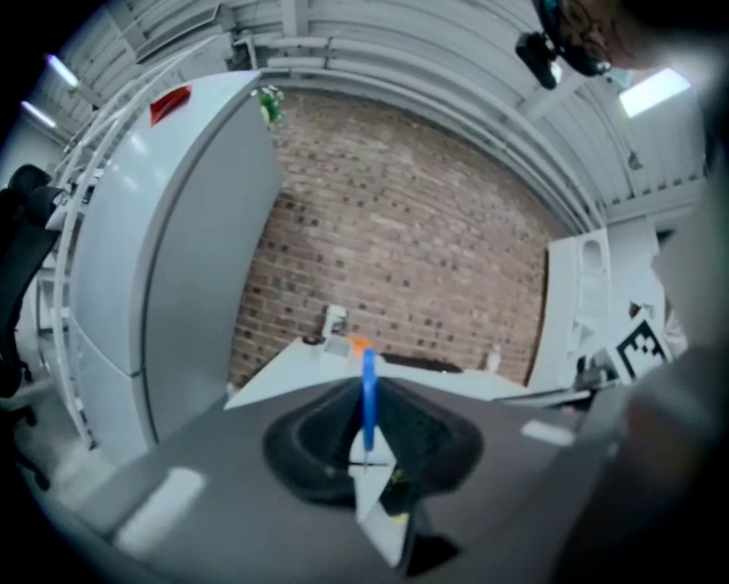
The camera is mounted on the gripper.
<question>Along the viewing direction, how far away is the surface at column 319, row 177 in mm? A rough figure will do.</question>
<answer>About 832mm.</answer>
<question>closest to cam between the surface at column 500, row 306 and the surface at column 281, row 222?</question>
<answer>The surface at column 281, row 222.</answer>
<question>Compute the depth of the surface at column 482, row 222 in camera coordinates. (in mm) A rough figure will do.</question>
<answer>About 998mm.</answer>
<question>For this image, determine the depth of the surface at column 211, row 332. (in mm) A rough figure will do.</question>
<answer>About 500mm.</answer>
<question>Distance between the surface at column 500, row 306 and the surface at column 465, row 236 please
(in mm) A rough figure will do.</question>
<answer>About 541mm.</answer>
<question>Range to the surface at column 465, row 236 in mm? A rough figure will do.</question>
<answer>About 965mm.</answer>
